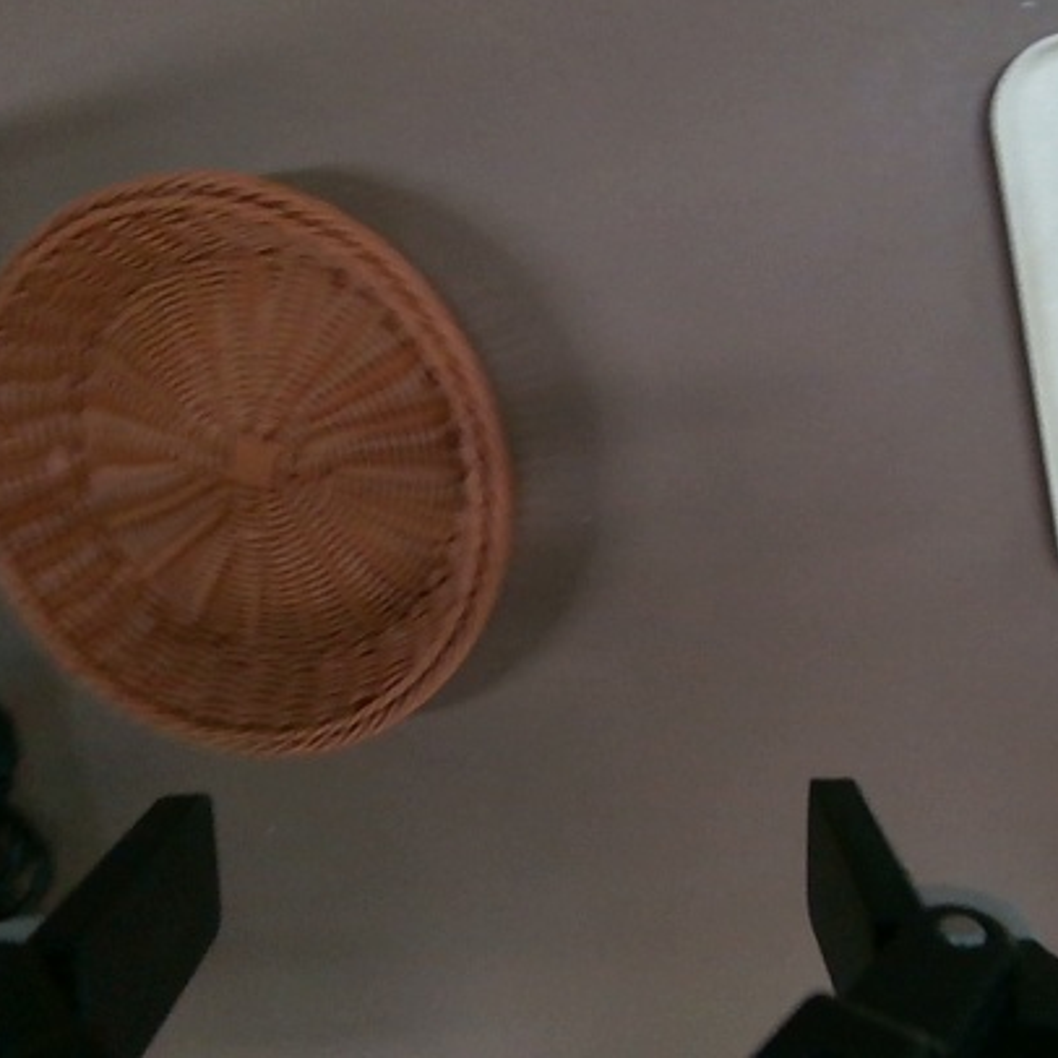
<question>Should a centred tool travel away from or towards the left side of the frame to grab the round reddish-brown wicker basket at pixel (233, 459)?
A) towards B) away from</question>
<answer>A</answer>
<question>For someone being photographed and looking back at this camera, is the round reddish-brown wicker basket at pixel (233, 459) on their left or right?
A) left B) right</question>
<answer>B</answer>
